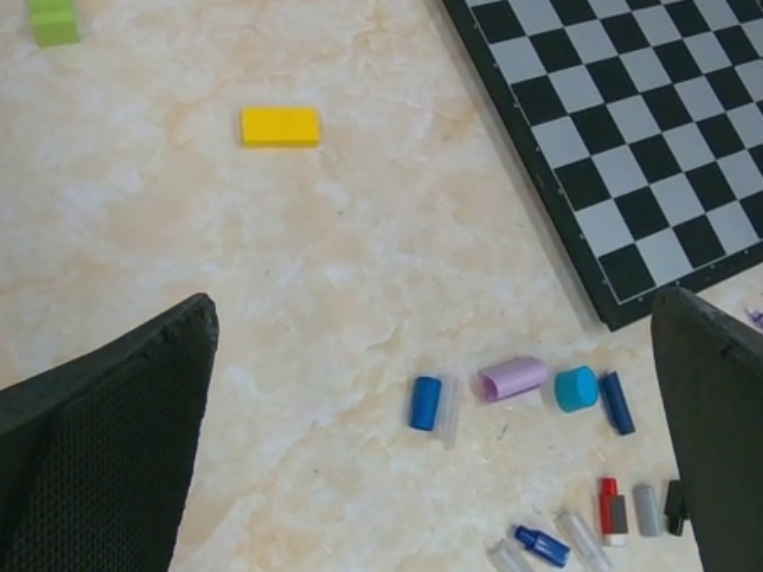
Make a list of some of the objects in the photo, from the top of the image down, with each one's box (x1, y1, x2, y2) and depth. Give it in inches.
yellow block: [241, 108, 320, 148], 19.0 in
purple cylinder: [480, 357, 549, 402], 18.0 in
blue cap: [554, 367, 598, 412], 18.3 in
blue cap: [600, 372, 635, 436], 19.3 in
clear plastic tube: [433, 373, 462, 449], 18.1 in
blue cap: [409, 375, 443, 432], 17.7 in

